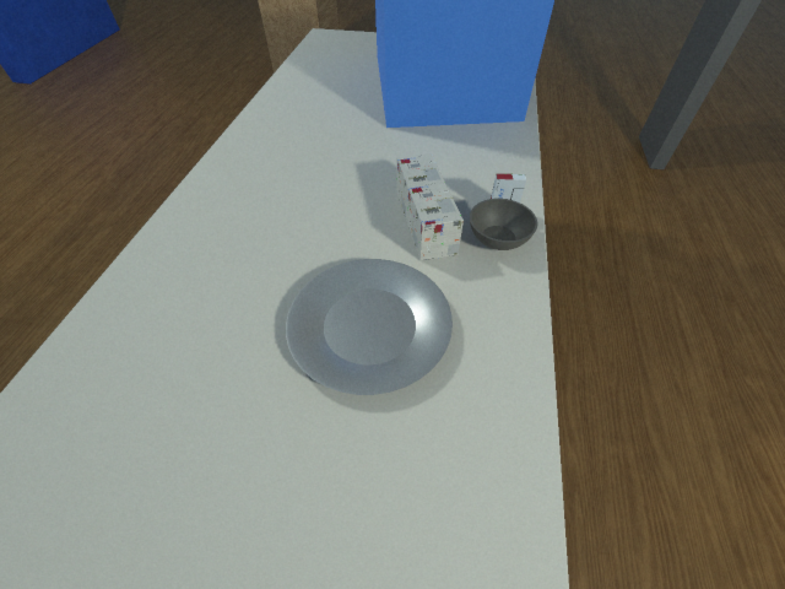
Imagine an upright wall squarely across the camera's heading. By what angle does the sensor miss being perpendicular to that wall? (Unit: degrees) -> About 39°
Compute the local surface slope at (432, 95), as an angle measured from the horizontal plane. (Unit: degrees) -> About 90°
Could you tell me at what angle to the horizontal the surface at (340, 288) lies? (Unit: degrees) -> About 21°
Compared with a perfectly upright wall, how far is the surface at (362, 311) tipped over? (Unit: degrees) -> About 90°
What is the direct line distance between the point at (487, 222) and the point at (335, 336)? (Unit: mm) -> About 271 millimetres
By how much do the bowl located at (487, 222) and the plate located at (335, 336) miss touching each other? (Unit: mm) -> About 90 millimetres
